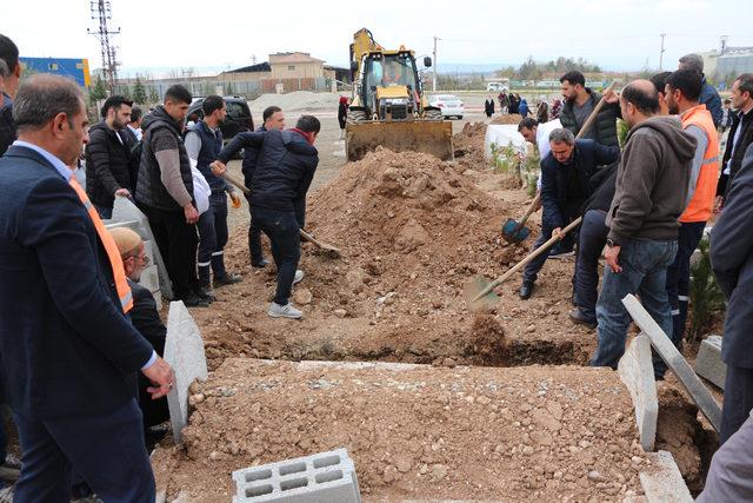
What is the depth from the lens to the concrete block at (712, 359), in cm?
395.3
